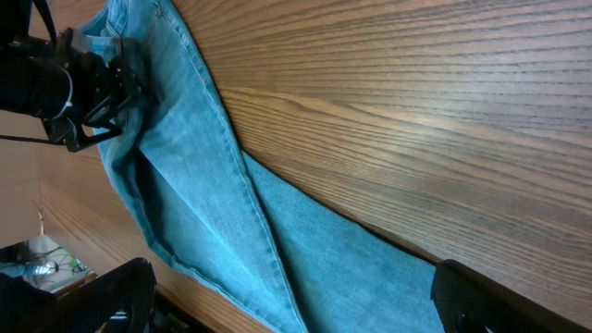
<question>By how much, and which way, is the jeans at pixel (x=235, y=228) off to the side of the gripper? Round it.</question>
<answer>Roughly 3 inches to the left.</answer>
<question>how much further does the gripper need to advance to be level with the jeans
Round it.</question>
<answer>That'd be 10 inches.</answer>
